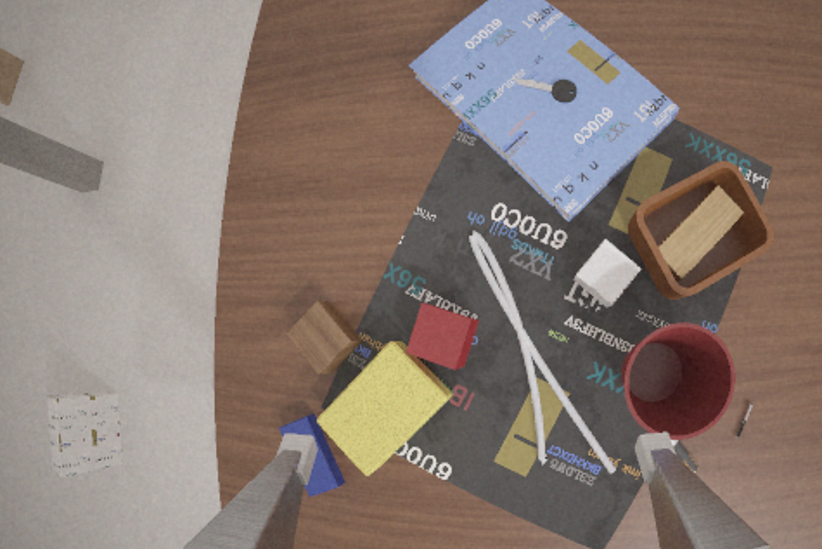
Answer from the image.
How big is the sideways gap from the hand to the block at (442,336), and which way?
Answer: Left by 26 millimeters
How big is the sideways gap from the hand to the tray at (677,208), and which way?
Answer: Right by 177 millimeters
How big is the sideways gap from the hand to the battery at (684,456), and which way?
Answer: Right by 176 millimeters
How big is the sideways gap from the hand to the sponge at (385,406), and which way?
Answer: Left by 74 millimeters
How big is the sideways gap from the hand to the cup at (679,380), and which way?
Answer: Right by 172 millimeters
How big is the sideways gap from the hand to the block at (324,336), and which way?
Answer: Left by 131 millimeters
